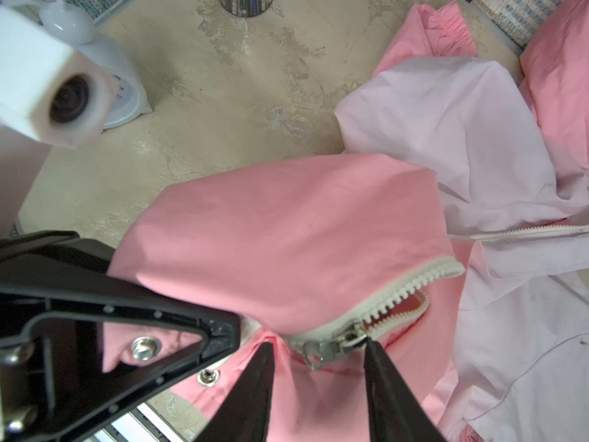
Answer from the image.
The silver snap at (x=145, y=347) lies roughly 6.8 centimetres from the fingertips.
